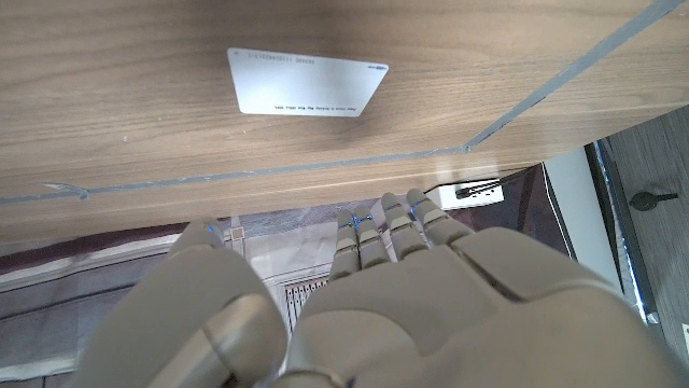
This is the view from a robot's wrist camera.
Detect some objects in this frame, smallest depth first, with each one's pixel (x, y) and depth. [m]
- white plastic card: [265, 82]; 0.134 m
- white power strip: [445, 197]; 0.522 m

